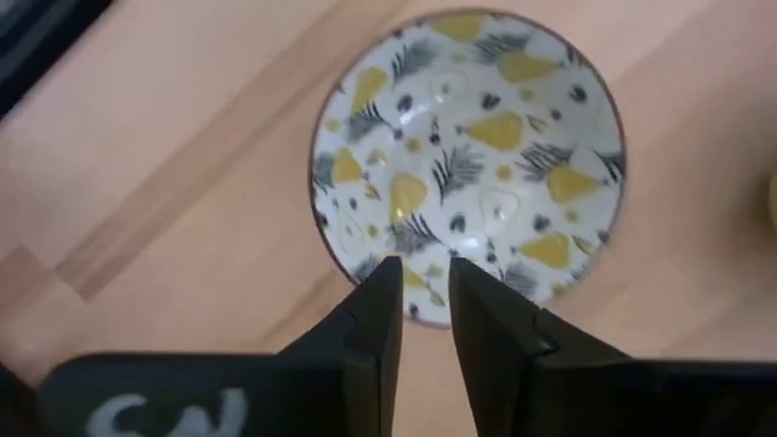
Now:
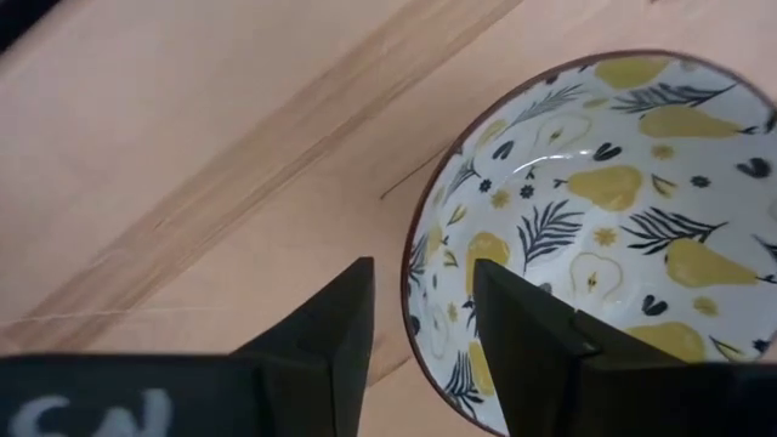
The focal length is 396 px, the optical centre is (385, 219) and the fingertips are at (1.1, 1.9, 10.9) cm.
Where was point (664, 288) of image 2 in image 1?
[547, 208]
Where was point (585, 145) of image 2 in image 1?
[472, 97]
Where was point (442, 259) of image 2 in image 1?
[363, 190]
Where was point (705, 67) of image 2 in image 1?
[510, 17]
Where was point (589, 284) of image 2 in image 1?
[495, 214]
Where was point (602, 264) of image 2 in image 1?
[504, 196]
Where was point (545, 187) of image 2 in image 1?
[449, 135]
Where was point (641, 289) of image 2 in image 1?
[533, 212]
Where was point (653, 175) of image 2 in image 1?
[528, 116]
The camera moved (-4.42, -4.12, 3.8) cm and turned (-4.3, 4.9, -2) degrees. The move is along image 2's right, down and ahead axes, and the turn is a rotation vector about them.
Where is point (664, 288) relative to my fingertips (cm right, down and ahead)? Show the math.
In image 1: (547, 208)
Lens distortion: small
Without the rotation = (547, 208) rotated by (4.3, -4.9, 2) degrees = (510, 184)
Disparity in x = 510 - 664 = -154 px
Pixels from centre = 510 - 385 = 125 px
Depth = (focal length × move right - pixels from centre × move ahead) / disparity = (396 × (-4.42) - 125 × 3.8) / (-154) = (-1750.32 - 475) / (-154) = -2225.32 / (-154) = 14.5 cm
Right of the camera ≈ 10.4 cm
Down from the camera ≈ 2.5 cm
From the fingertips = (right, down, depth) - fingertips = (10.4, 2.5, 14.5) - (1.1, 1.9, 10.9) = (9.3, 0.6, 3.6) cm
Is that point where the fingertips would close? no
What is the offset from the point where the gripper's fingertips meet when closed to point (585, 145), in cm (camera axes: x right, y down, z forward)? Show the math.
In image 1: (472, 97)
Lens distortion: small
Without the rotation = (472, 97) rotated by (4.3, -4.9, 2) degrees = (444, 68)
Disparity in x = 444 - 585 = -141 px
Pixels from centre = 444 - 385 = 59 px
Depth = (focal length × move right - pixels from centre × move ahead) / disparity = (396 × (-4.42) - 59 × 3.8) / (-141) = (-1750.32 - 224.2) / (-141) = -1974.52 / (-141) = 14.0 cm
Right of the camera ≈ 7.2 cm
Down from the camera ≈ -2.7 cm
From the fingertips = (right, down, depth) - fingertips = (7.2, -2.7, 14.0) - (1.1, 1.9, 10.9) = (6.1, -4.6, 3.1) cm
Is that point where the fingertips would close? no
